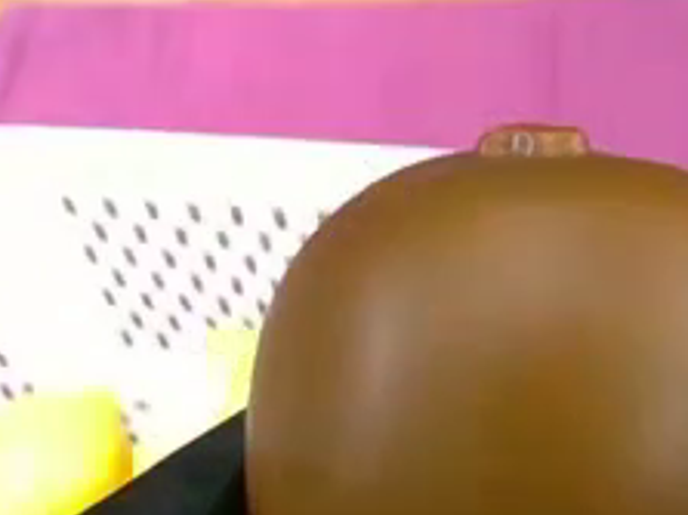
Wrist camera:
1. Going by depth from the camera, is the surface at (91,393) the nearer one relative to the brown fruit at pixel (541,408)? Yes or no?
no
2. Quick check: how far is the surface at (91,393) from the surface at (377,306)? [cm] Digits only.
19.7
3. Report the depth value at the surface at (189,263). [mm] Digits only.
261
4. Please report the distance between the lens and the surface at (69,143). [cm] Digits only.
24.4
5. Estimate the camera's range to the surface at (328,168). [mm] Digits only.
229
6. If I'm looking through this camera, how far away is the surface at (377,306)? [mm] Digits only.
74
